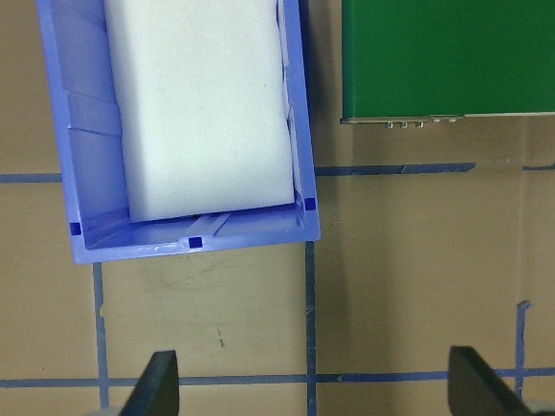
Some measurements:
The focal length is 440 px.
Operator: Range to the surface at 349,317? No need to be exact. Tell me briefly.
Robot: 0.51 metres or so.
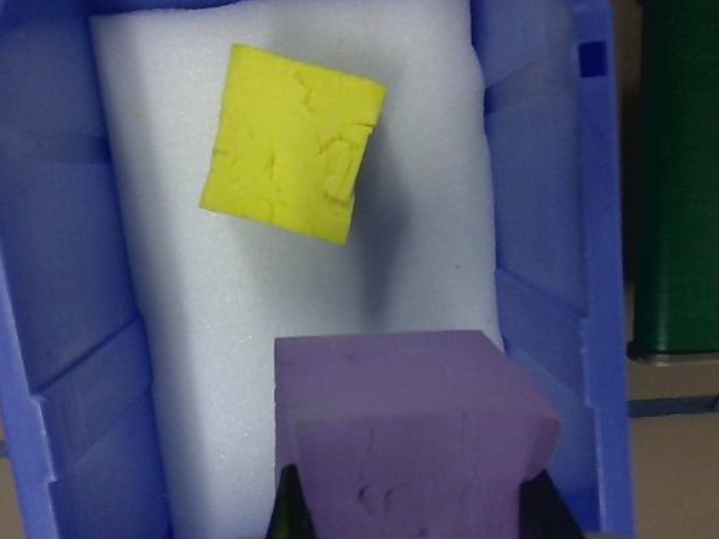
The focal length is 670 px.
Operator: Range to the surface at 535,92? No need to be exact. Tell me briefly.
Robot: 0.24 metres or so.
